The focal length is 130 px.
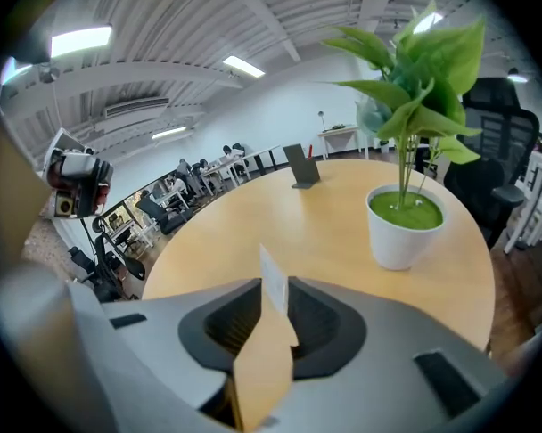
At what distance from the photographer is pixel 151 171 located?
376.9cm

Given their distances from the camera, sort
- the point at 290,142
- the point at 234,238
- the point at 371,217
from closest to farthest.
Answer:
the point at 371,217, the point at 234,238, the point at 290,142

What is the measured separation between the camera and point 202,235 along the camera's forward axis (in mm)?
459

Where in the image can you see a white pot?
(405, 226)

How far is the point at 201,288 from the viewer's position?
0.854 feet

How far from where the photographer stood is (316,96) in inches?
101.35

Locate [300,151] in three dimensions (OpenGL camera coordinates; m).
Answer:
(0.100, 0.217, -0.416)

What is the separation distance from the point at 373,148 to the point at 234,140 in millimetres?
4260

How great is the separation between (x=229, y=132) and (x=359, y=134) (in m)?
3.98

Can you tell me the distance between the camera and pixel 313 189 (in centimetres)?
46.0

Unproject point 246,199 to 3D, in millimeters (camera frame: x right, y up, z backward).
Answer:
(-113, 79, -606)

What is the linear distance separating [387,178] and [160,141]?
5.76 m

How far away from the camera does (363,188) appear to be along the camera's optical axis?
35.9 cm

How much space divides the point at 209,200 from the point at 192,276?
12.776 ft

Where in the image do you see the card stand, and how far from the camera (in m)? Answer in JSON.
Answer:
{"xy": [303, 168], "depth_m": 0.463}

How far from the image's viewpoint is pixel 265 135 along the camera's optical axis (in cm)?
369.9

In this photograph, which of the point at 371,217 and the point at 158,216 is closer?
the point at 371,217

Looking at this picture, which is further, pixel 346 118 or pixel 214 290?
pixel 346 118

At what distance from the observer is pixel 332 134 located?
235.3 cm
